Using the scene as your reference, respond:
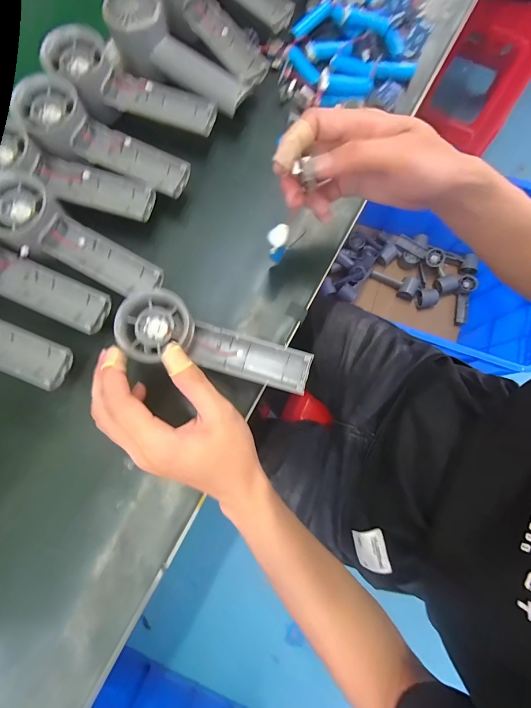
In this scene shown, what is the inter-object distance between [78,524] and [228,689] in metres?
0.996

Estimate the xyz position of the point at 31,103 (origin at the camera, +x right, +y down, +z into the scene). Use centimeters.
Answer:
(-21.5, -22.9, 29.8)

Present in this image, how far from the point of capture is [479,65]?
45.22 inches

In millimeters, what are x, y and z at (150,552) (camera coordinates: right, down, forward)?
(-98, 170, 278)

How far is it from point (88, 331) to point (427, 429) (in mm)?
384

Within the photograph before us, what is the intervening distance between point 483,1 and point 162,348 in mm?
1186

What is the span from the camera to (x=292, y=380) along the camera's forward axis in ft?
0.920

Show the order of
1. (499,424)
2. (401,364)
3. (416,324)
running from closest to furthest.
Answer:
(499,424) < (401,364) < (416,324)

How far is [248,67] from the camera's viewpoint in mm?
342

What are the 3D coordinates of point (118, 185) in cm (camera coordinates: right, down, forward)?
(-14.0, -16.1, 30.9)

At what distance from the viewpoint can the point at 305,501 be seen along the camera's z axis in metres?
0.459

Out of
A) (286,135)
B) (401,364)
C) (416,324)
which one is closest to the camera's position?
(286,135)

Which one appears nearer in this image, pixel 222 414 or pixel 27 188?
pixel 222 414

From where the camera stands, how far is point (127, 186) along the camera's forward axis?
309mm

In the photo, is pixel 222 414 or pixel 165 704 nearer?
pixel 222 414

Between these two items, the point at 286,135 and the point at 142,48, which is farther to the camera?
the point at 142,48

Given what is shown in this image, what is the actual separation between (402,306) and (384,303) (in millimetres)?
57

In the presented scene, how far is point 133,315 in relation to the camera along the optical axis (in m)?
0.262

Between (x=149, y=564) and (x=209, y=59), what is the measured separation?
19.02 inches

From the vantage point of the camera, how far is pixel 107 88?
317 millimetres

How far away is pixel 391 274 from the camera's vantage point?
1.088 metres

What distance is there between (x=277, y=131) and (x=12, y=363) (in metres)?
0.347

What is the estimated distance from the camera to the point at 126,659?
2.708ft
